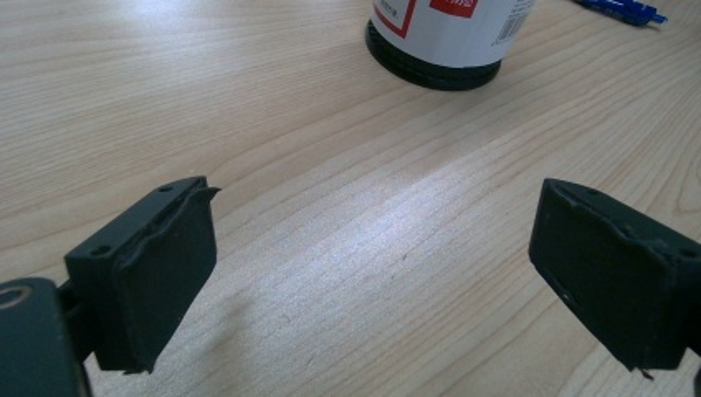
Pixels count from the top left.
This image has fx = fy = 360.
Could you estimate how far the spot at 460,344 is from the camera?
~123 mm
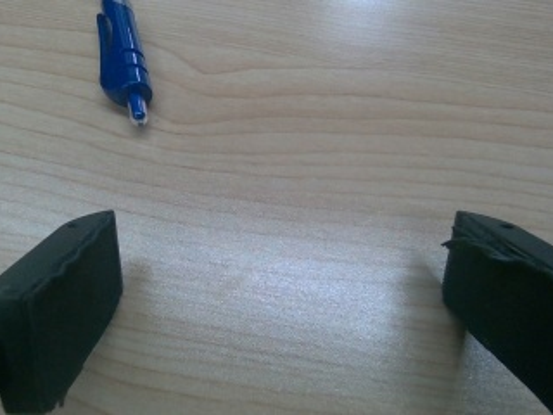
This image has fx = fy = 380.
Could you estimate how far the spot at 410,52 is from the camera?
~147 mm
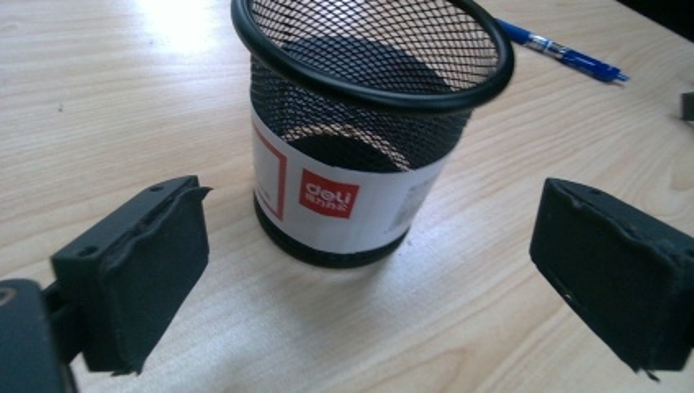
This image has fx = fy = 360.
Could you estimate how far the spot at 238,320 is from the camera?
~145 mm
